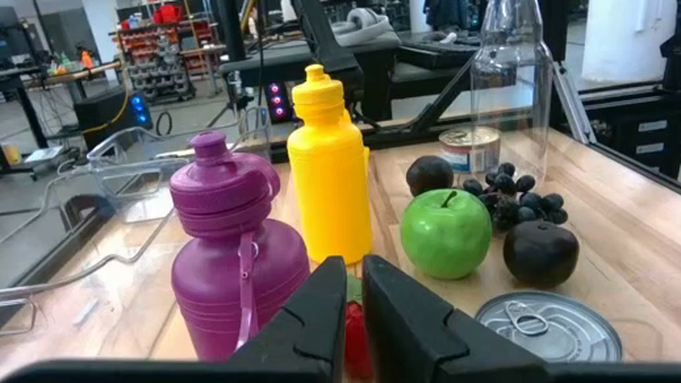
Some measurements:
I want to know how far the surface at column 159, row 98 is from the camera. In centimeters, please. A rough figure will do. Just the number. 501
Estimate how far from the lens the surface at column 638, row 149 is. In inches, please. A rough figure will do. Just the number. 31
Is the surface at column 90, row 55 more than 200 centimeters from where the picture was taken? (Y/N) Y
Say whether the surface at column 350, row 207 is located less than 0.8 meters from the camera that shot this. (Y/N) Y
